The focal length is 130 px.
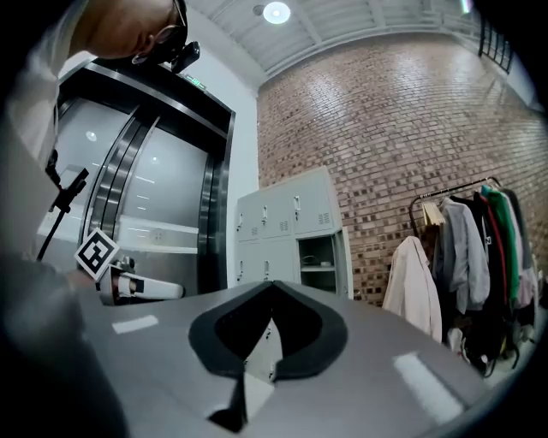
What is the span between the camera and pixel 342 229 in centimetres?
66.4

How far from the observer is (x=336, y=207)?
27.93 inches

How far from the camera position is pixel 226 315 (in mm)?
56

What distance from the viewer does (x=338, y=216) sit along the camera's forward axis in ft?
2.294

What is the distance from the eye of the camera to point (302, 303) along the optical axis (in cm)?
6.9
